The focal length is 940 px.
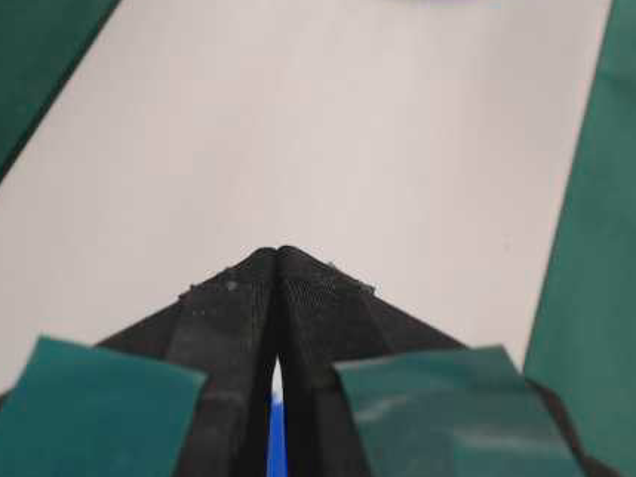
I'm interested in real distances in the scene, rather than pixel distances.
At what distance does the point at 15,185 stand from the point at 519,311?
0.593ft

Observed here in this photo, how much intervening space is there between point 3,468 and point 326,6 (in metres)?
0.344

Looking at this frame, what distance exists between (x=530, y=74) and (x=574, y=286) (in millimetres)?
91

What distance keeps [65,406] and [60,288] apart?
0.789 feet

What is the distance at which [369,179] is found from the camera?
1.133 ft

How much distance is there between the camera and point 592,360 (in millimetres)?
329

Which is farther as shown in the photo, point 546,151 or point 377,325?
point 546,151

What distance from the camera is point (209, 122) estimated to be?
35.2 centimetres

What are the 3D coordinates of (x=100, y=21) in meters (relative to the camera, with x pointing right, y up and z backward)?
(-0.088, 0.088, -0.377)

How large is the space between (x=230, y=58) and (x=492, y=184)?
0.113m

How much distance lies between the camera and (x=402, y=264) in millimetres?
328

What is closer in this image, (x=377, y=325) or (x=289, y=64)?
(x=377, y=325)

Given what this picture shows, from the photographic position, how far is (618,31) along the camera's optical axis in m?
0.419

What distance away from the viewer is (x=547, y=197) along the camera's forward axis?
35.3 cm

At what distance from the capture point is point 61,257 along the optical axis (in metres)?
0.315

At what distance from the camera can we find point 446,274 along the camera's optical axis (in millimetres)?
329

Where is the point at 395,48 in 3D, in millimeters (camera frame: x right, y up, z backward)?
(31, 77, -383)

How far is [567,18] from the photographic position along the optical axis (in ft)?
1.324

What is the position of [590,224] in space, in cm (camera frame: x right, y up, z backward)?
(10.1, 0.5, -35.9)

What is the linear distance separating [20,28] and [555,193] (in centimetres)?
21.8

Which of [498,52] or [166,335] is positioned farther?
[498,52]
